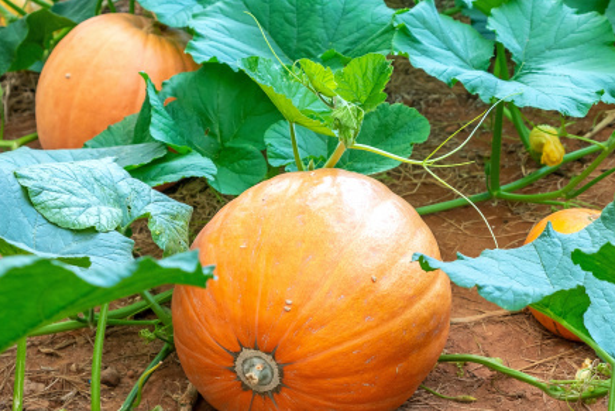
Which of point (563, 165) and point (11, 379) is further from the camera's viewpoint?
point (563, 165)

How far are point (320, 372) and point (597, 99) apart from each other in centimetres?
98

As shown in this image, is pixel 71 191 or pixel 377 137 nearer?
pixel 71 191

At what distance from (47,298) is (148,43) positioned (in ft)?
5.85

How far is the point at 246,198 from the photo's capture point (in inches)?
74.8

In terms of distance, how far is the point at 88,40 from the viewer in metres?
2.78

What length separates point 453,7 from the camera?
329 centimetres

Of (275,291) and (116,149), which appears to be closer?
(275,291)

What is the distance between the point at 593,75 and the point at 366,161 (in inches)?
25.3

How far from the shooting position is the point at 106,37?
9.10ft

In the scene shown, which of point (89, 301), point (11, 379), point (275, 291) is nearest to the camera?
point (89, 301)

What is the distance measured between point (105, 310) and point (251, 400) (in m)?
0.38

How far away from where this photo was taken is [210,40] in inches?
90.1

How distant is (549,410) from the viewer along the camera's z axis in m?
1.93

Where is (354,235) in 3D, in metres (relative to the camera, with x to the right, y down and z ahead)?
(0.10, 0.06, 1.78)

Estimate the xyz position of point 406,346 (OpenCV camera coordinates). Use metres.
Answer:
(0.21, 0.30, 1.77)

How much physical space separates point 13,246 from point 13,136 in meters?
1.83

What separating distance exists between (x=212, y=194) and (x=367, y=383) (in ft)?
3.88

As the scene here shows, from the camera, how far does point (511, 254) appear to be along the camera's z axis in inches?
61.4

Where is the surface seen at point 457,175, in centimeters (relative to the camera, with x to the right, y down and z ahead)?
(51, -10, 286)

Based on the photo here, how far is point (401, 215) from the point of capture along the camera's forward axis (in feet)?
6.17

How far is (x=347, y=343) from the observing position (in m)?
1.72

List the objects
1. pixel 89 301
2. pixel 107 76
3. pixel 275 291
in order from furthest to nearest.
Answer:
1. pixel 107 76
2. pixel 275 291
3. pixel 89 301
